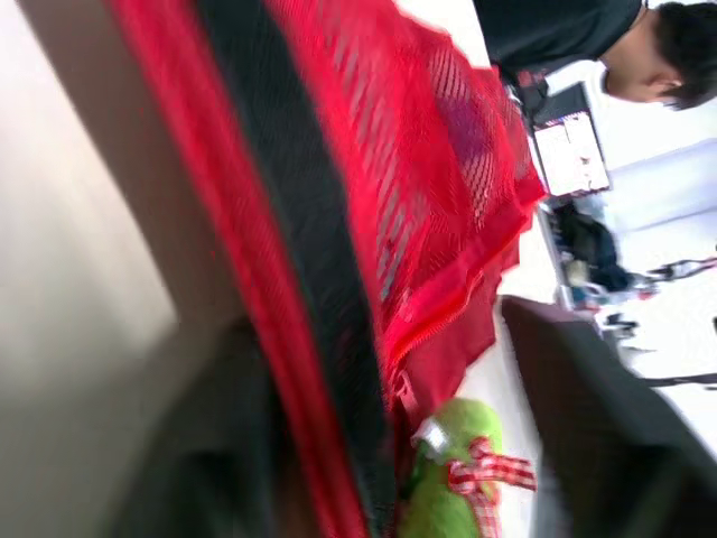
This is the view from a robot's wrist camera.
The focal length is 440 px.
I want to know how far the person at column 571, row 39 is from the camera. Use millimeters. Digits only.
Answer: 983
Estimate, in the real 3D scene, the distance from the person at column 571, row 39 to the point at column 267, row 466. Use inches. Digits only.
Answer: 46.3
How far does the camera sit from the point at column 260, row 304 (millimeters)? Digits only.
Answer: 79
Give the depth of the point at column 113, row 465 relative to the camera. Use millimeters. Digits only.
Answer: 71
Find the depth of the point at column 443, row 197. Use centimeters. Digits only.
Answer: 17.5
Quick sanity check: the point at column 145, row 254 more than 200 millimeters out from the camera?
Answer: nope
